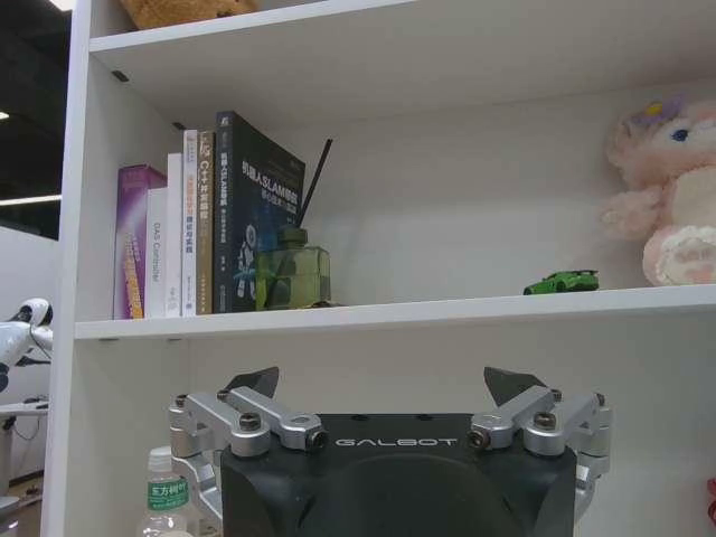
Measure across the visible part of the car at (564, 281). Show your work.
Real size ≈ 6.7 cm
Endpoints: (530, 284), (598, 279)
Apparent size = √((598 − 530)² + (284 − 279)²) = 68 px
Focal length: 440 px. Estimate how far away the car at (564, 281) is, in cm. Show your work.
Distance from the camera = focal length × real size / apparent size = 440 × 6.7 / 68 = 43.4 cm
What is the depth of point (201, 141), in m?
0.548
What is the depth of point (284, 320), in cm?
44.3
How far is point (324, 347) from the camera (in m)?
0.670
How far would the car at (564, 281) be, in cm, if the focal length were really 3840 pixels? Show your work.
Distance from the camera = focal length × real size / apparent size = 3840 × 6.7 / 68 = 378.4 cm
